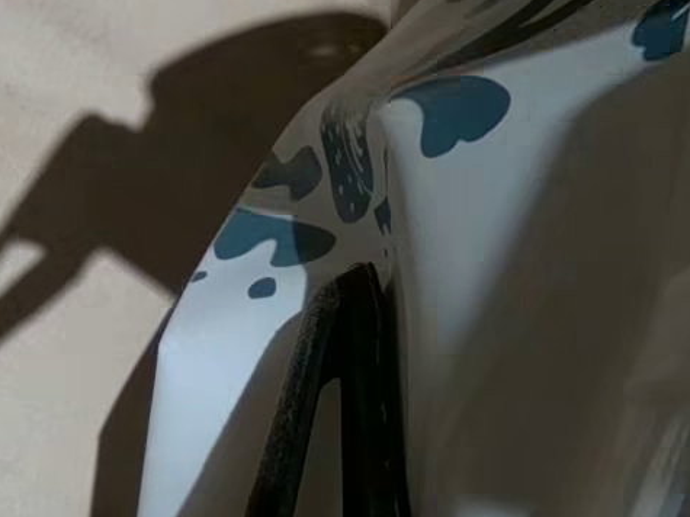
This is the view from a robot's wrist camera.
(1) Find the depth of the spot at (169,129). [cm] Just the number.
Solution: 20.7
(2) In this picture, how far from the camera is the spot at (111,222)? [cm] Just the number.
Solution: 19.3
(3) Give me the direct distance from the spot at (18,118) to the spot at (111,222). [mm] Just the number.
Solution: 29
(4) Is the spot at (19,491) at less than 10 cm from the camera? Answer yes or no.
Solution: No.
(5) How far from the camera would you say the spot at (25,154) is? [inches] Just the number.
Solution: 7.5
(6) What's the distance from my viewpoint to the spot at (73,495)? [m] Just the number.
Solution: 0.170
